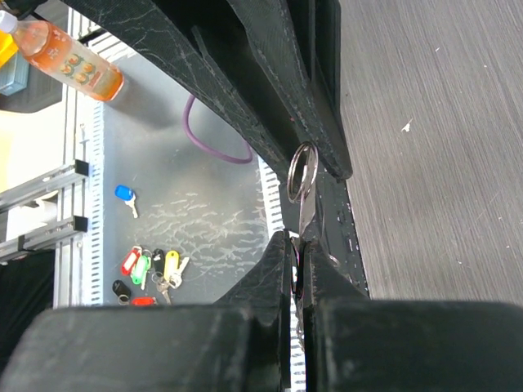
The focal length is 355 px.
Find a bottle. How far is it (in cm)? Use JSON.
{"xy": [58, 57], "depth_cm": 59.9}
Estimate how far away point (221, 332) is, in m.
0.03
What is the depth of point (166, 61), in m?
0.11
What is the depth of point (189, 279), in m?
0.56
